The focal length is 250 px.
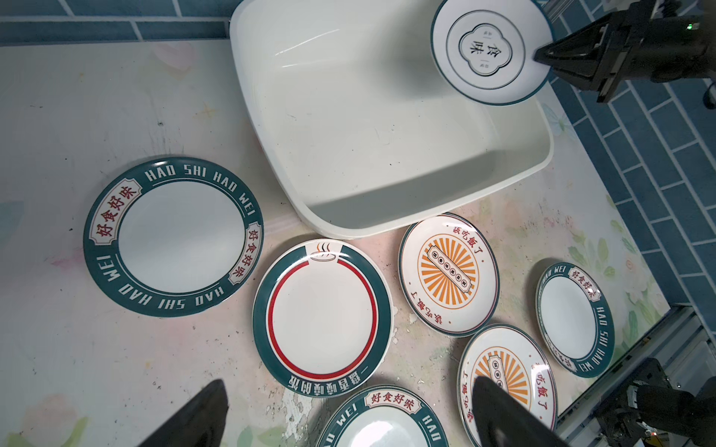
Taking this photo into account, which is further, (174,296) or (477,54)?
(477,54)

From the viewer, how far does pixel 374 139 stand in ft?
1.36

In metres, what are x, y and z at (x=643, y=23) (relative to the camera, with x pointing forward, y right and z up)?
(0.269, 0.313, 0.219)

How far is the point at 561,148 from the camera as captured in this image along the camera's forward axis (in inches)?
22.49

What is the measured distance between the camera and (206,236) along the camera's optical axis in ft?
1.03

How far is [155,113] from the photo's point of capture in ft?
1.10

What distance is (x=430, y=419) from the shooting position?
326mm

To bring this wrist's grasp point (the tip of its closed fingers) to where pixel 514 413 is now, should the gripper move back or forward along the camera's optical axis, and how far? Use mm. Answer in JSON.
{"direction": "back", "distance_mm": 21}

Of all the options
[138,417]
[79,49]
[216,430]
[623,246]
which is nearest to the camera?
[216,430]

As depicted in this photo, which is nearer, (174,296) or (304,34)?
(174,296)

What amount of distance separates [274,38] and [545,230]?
569 millimetres

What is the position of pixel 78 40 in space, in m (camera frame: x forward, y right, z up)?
(0.349, -0.373, 0.265)

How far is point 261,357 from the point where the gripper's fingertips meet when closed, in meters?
0.23

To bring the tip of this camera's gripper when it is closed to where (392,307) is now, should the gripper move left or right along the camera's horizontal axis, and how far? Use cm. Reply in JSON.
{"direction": "right", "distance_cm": 6.1}

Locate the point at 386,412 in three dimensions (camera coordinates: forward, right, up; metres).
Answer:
(0.320, 0.049, -0.201)

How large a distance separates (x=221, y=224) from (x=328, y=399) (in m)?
0.25

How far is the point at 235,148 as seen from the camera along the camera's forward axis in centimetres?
35.3

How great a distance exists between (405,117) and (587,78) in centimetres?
23.7

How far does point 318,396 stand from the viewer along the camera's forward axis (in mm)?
295

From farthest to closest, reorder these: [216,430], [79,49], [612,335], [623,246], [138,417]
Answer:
[623,246], [612,335], [79,49], [138,417], [216,430]

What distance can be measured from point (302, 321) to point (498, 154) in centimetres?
45.7

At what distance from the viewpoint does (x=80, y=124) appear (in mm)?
308

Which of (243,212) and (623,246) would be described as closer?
(243,212)

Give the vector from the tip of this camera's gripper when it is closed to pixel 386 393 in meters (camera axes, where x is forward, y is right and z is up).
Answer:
(0.226, 0.049, -0.128)

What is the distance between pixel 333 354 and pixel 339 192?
0.21 m

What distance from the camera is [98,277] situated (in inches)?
10.42

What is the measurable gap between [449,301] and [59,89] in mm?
584
